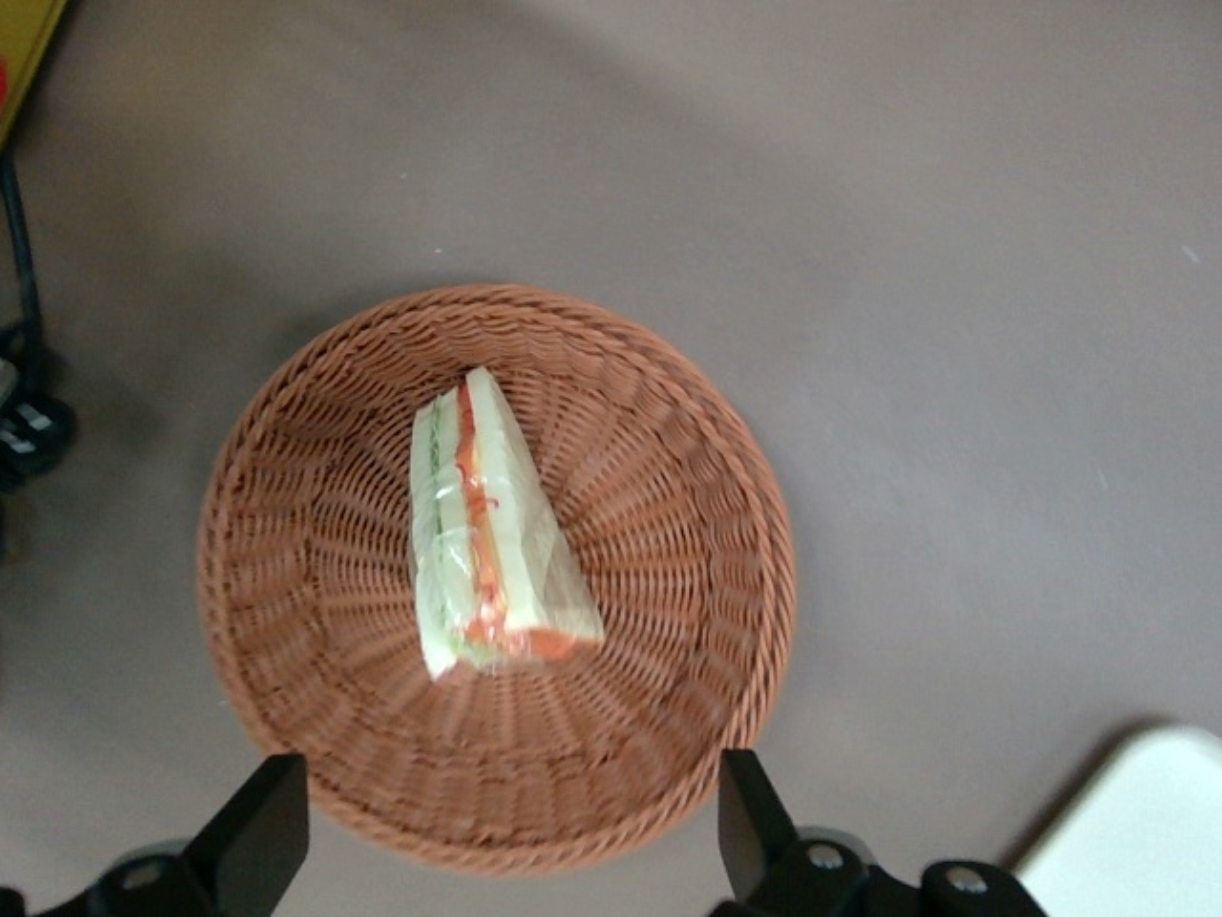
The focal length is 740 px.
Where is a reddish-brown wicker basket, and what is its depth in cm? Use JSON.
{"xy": [554, 768], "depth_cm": 40.1}
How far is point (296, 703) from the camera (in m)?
0.386
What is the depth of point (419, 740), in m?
0.406
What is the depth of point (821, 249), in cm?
37.7
